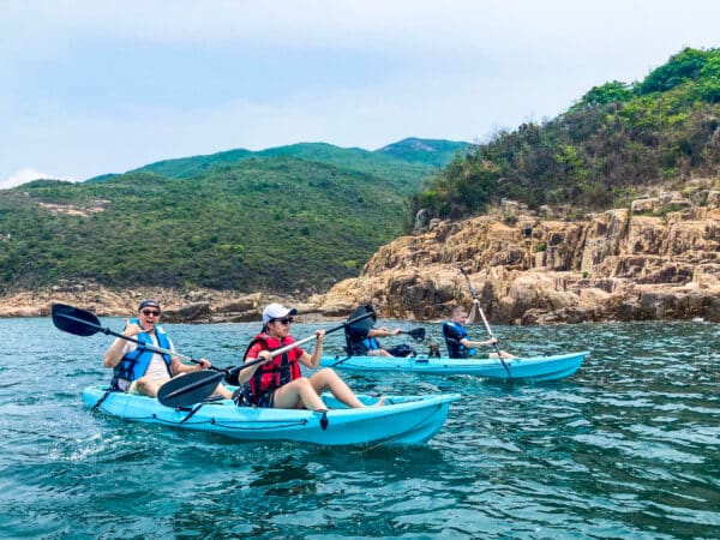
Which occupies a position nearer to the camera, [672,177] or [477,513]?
[477,513]

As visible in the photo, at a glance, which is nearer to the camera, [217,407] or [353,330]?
[217,407]

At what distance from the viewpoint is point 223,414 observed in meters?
7.46

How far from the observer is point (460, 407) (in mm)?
9242

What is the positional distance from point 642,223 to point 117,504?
2668cm

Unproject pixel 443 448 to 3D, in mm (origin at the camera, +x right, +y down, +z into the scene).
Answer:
(868, 1855, 6793)

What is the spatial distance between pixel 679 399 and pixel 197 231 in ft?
207

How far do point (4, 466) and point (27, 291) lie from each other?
2084 inches

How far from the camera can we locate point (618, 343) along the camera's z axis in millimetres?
16188

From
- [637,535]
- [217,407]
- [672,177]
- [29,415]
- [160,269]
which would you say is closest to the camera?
[637,535]

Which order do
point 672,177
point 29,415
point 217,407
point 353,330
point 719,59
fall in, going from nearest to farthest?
point 217,407, point 29,415, point 353,330, point 672,177, point 719,59

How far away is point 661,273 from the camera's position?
25.2 metres

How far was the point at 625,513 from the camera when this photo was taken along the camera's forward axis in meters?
4.72

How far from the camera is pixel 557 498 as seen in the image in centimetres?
509

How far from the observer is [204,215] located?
7381cm

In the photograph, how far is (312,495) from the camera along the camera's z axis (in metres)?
5.45

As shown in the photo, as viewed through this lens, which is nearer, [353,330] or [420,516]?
[420,516]

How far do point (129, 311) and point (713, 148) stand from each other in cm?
4045

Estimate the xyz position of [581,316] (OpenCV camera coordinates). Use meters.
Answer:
(8.39, 1.75, 24.72)

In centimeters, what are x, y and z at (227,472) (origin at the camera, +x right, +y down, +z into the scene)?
(-127, 193, 624)

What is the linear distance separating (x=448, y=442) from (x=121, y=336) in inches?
162

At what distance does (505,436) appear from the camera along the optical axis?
7199 mm

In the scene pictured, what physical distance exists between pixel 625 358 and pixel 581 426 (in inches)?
254
